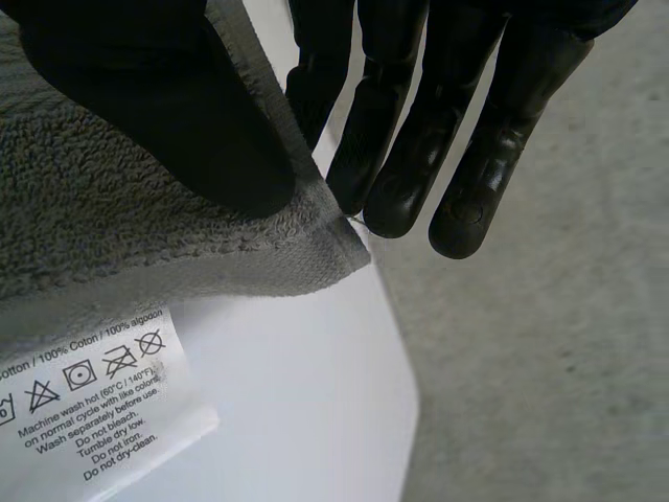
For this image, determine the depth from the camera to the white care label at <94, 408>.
approximately 0.164 m
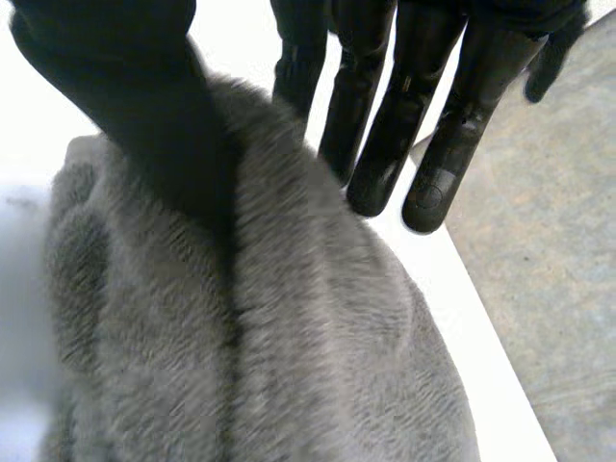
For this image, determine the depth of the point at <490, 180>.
approximately 0.743 m
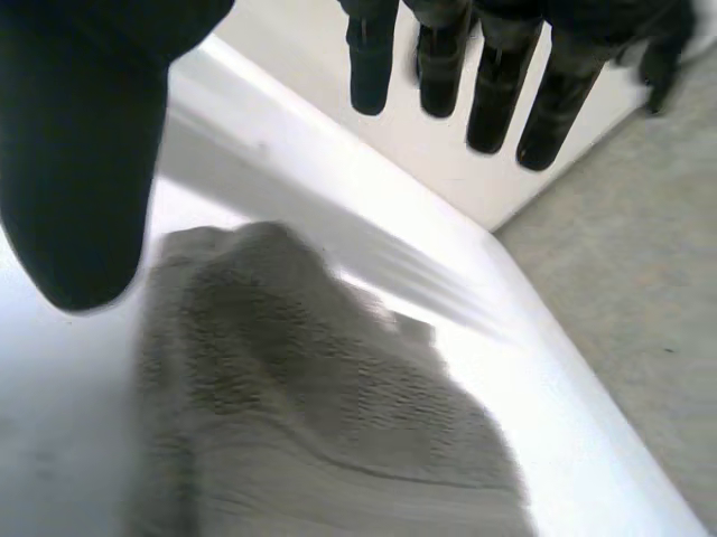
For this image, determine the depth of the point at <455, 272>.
approximately 0.506 m
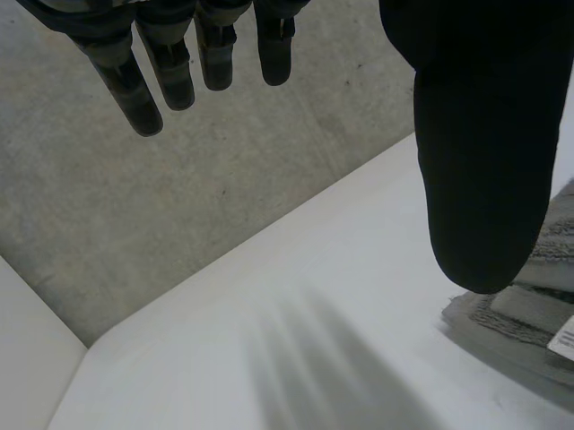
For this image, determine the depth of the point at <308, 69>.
approximately 0.639 m
